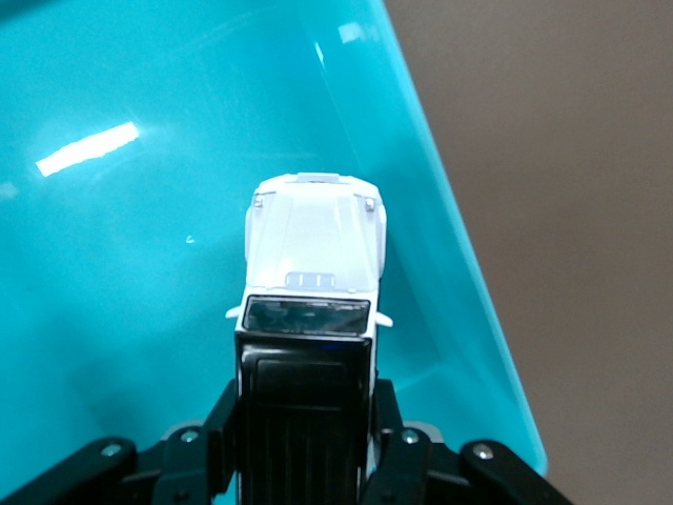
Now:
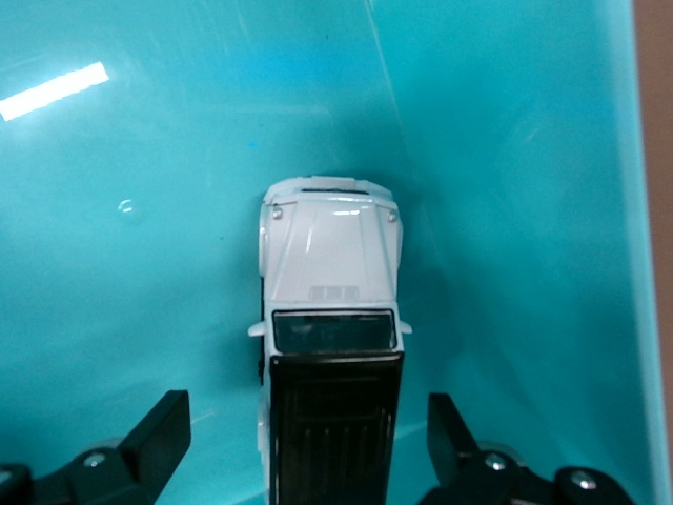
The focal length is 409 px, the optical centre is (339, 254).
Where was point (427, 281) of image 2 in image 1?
[395, 280]
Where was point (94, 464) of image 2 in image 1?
on the gripper
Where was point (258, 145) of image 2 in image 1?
hidden
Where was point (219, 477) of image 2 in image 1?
hidden
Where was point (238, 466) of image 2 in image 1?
hidden
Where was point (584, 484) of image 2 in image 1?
on the gripper
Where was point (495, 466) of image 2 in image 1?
on the gripper
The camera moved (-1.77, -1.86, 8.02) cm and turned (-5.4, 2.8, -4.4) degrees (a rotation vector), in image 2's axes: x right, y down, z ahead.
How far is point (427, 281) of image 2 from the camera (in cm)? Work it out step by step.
Same point in image 1: (395, 280)
Lens distortion: small
Corrected for the turn = (395, 280) rotated by (5.4, -2.8, 4.4) degrees = (374, 245)
Disparity in x = 374 - 427 = -53 px
Pixels from centre = 374 - 339 = 35 px
Depth = (focal length × move right - pixels from centre × move ahead) / disparity = (409 × (-1.77) - 35 × 8.02) / (-53) = (-723.93 - 280.7) / (-53) = -1004.63 / (-53) = 19.0 cm
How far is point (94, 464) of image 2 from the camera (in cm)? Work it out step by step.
Same point in image 1: it moves with the camera, so can't triangulate
Depth ≈ 10.3 cm
